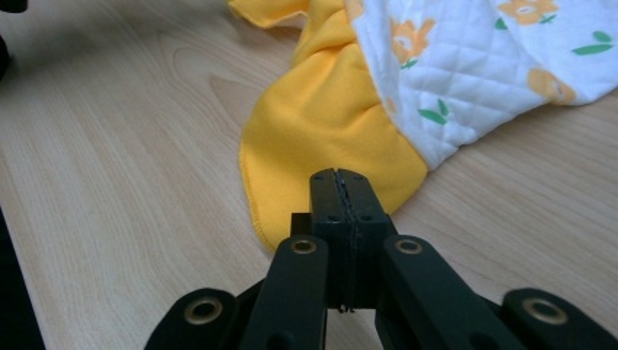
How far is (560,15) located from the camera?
169 mm

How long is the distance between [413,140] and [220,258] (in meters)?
0.094

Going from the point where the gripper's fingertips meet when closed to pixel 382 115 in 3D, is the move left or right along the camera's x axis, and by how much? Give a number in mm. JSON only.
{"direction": "right", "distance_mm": 21}

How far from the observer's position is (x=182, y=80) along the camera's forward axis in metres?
0.196

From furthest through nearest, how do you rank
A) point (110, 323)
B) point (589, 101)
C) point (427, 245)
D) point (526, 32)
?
1. point (526, 32)
2. point (589, 101)
3. point (110, 323)
4. point (427, 245)

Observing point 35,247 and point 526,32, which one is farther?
point 526,32

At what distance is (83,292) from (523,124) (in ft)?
0.684

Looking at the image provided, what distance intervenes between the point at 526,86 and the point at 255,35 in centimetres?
15.8

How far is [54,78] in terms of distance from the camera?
0.707 ft

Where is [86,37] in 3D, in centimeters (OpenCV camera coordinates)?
(-16.8, -10.4, 23.8)

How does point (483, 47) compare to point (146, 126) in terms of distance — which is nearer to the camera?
point (483, 47)

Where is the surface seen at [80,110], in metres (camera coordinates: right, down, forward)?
(-0.141, -0.040, 0.194)

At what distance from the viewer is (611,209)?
0.398 feet

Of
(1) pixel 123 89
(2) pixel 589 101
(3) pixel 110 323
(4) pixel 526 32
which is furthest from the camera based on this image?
(1) pixel 123 89

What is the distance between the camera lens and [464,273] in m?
0.117

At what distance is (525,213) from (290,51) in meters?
0.151

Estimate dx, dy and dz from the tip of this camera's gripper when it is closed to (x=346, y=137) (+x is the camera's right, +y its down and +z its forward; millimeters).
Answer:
(5, -20, 2)

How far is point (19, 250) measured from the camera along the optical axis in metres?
0.148

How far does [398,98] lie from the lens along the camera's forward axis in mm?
132

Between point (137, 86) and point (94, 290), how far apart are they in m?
0.125

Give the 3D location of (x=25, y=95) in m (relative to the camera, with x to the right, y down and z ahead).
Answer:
(-0.188, -0.053, 0.210)

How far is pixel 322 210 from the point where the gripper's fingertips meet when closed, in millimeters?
31

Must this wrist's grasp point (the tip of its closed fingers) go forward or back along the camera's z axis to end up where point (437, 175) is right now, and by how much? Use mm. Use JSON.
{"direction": "forward", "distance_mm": 26}

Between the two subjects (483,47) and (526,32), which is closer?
(483,47)

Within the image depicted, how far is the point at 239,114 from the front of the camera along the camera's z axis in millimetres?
174

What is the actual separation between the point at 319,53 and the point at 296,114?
0.089 ft

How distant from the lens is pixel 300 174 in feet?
0.402
